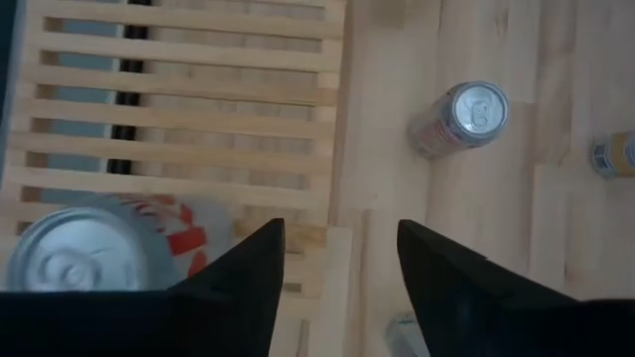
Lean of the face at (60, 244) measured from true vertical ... 79°
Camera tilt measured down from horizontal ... 86°
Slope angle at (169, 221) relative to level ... 88°
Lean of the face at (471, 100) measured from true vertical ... 86°
